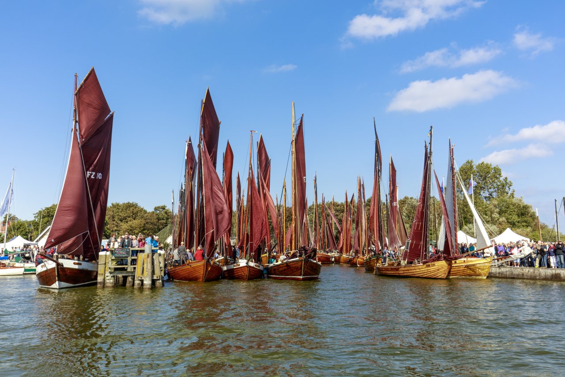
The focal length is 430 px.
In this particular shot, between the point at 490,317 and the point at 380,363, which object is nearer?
the point at 380,363

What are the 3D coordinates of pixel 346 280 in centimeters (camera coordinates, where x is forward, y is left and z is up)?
(3197, -470, -680)

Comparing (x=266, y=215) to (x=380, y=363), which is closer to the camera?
(x=380, y=363)

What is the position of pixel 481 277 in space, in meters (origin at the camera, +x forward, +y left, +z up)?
(30.77, -14.12, -6.30)

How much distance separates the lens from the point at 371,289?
26.1 m

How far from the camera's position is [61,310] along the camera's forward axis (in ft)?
58.6

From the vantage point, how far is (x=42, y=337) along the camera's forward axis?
13.3 metres

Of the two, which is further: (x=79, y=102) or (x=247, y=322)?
(x=79, y=102)

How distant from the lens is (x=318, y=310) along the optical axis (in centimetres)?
1856

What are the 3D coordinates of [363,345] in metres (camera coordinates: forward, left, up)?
(12.63, -2.35, -4.57)

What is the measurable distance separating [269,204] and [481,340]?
2125 centimetres

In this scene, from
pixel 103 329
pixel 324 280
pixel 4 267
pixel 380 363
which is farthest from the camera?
pixel 4 267

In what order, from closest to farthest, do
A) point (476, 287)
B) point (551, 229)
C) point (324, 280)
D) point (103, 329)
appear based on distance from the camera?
point (103, 329)
point (476, 287)
point (324, 280)
point (551, 229)

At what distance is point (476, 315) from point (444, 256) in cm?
1421

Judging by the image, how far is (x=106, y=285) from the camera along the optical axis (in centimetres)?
2569

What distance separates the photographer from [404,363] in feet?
35.9

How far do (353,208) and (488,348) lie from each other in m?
52.7

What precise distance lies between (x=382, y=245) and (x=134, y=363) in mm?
35464

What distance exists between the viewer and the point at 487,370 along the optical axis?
33.9 feet

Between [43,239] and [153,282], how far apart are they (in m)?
28.6

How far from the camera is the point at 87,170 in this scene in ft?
84.6

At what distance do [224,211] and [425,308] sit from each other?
15122 millimetres

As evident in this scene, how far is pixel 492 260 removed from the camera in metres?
31.5
